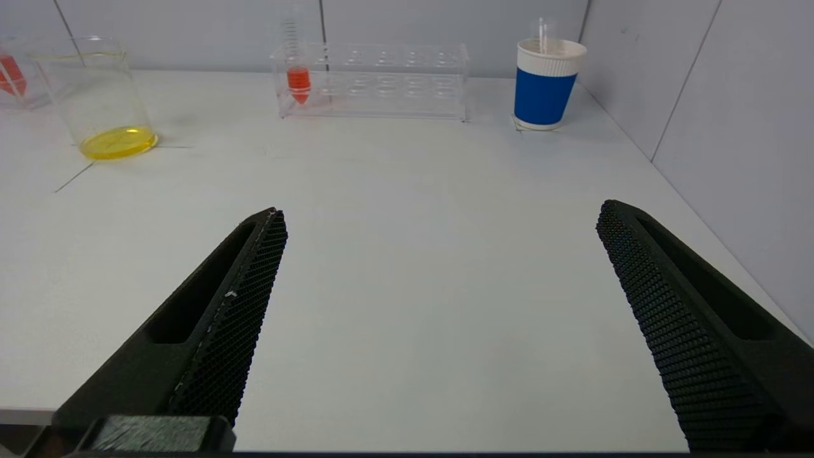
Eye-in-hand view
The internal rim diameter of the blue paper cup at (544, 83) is 6 centimeters.
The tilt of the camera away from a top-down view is 52°.
